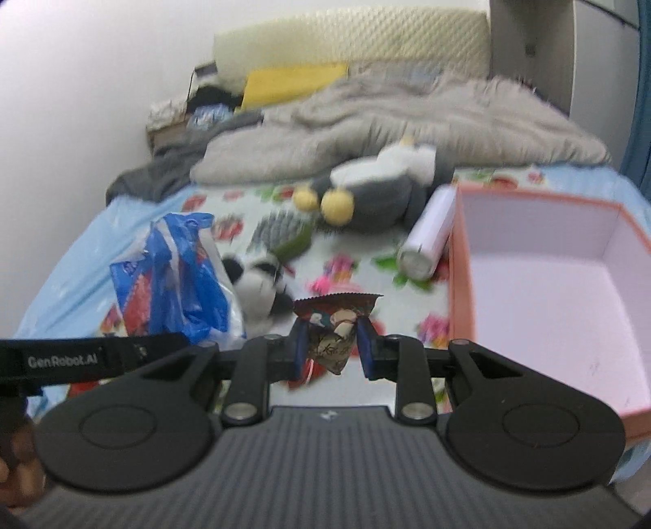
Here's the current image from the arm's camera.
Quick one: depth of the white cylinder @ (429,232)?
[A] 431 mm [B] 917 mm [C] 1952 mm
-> A
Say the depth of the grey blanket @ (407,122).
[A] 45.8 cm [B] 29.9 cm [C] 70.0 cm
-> C
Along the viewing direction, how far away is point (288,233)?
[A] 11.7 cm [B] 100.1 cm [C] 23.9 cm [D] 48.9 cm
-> D
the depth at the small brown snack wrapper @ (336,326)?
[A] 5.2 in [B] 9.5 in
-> A
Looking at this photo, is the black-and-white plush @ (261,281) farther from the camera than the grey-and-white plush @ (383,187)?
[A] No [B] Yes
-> A
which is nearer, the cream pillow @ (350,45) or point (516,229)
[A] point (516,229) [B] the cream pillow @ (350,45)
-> A
